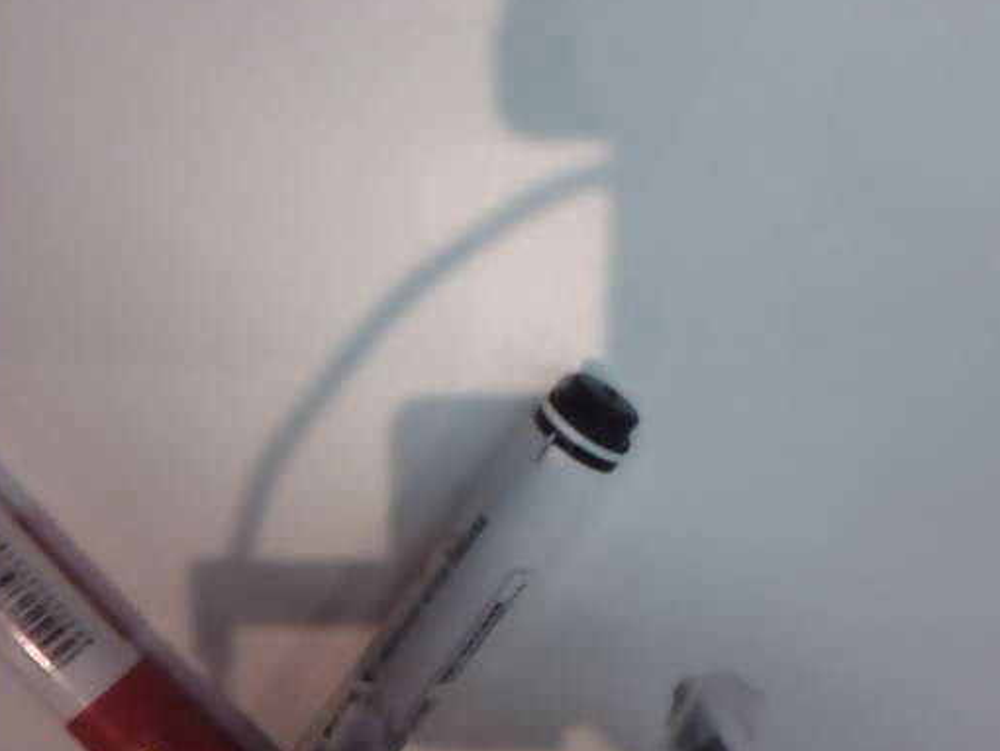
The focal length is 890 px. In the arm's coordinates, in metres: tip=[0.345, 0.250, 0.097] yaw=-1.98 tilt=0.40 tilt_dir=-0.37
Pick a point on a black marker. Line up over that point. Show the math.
Black marker: pixel (491, 595)
Where the gripper would land: (576, 523)
Error right in the picture ~ -0.013 m
Error up in the picture ~ -0.009 m
Picture right, in the arm's axes = (cos(yaw), sin(yaw)) = (cos(-1.98), sin(-1.98)) = (-0.398, -0.917)
Picture up, in the arm's axes = (-sin(yaw), cos(yaw)) = (0.917, -0.398)
Move = error right * picture right + error up * picture up = -0.013 * (-0.398, -0.917) + (-0.009) * (0.917, -0.398) = (-0.003, 0.016) m
Goal = tip + move = (0.345, 0.250) + (-0.003, 0.016) = (0.342, 0.266) m
Length of the move = sqrt((-0.003)**2 + 0.016**2) = 0.016 m
Lined up already (within 0.02 m)? 0.016 < 0.02, so yes
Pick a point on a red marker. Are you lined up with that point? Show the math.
Red marker: pixel (79, 663)
Where the gripper would land: (576, 523)
Error right in the picture ~ -0.081 m
Error up in the picture ~ -0.023 m
Picture right, in the arm's axes = (cos(yaw), sin(yaw)) = (cos(-1.98), sin(-1.98)) = (-0.398, -0.917)
Picture up, in the arm's axes = (-sin(yaw), cos(yaw)) = (0.917, -0.398)
Move = error right * picture right + error up * picture up = -0.081 * (-0.398, -0.917) + (-0.023) * (0.917, -0.398) = (0.011, 0.083) m
Goal = tip + move = (0.345, 0.250) + (0.011, 0.083) = (0.356, 0.333) m
Length of the move = sqrt(0.011**2 + 0.083**2) = 0.084 m
Lined up (within 0.02 m)? 0.084 >= 0.02, so no
